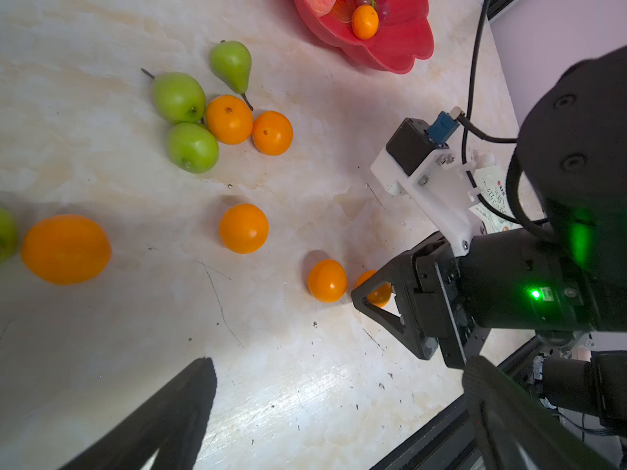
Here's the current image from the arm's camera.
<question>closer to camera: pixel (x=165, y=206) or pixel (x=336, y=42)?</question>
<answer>Pixel (x=165, y=206), by the look of it.</answer>
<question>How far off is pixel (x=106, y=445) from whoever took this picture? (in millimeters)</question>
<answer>Looks like 67 mm.</answer>
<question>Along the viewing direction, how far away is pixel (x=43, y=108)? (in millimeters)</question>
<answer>164 mm, roughly.</answer>
